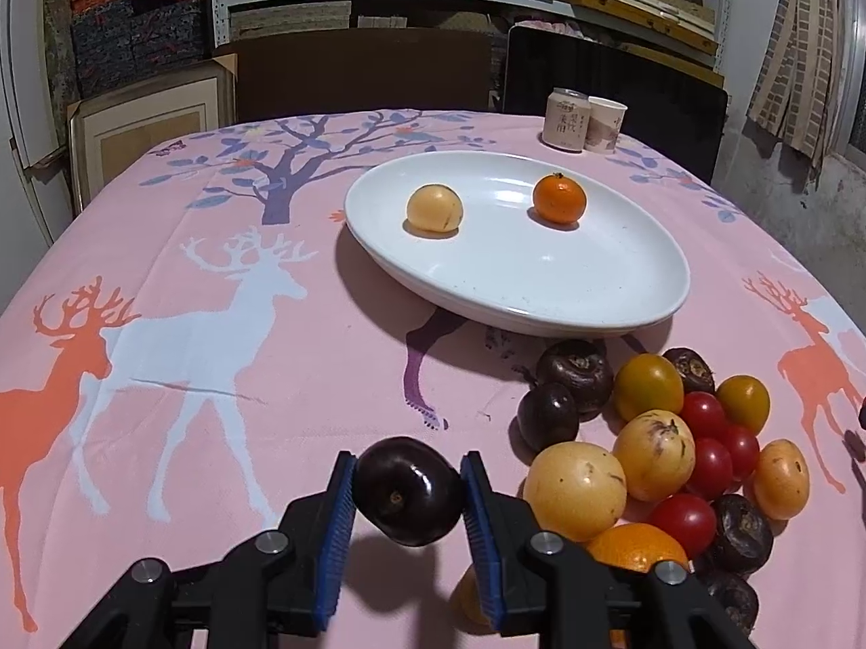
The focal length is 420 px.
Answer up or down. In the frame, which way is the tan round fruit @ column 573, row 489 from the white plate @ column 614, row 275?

Down.

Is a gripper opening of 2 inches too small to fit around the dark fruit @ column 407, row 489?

No.

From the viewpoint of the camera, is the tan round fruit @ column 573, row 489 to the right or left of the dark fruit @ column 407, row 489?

Right.

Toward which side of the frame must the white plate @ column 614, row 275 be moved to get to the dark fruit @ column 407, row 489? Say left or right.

Left.

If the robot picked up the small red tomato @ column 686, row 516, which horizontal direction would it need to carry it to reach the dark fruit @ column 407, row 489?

Left.

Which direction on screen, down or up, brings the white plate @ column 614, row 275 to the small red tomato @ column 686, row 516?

Down.

